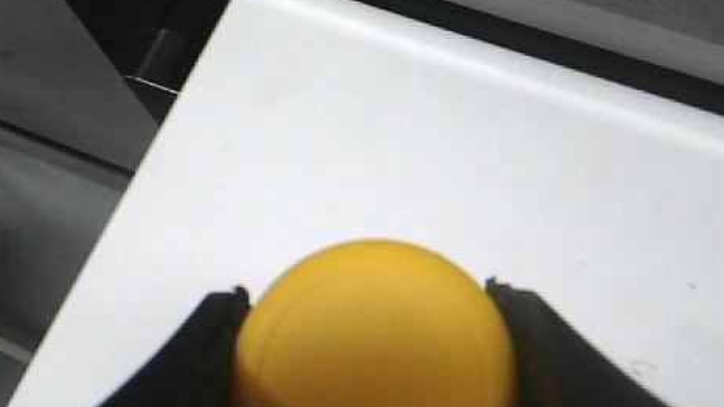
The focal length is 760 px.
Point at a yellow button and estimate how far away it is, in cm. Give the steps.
Position in the image: (375, 379)
Edge pixels: (233, 396), (515, 396)
Apparent span = 515 - 233 = 282 px
True span: about 3.8 cm
Depth = focal length * true span / apparent span = 760 * 3.8 / 282 = 10.2 cm
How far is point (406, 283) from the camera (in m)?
0.105
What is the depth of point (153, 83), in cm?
49.5
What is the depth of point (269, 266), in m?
0.320
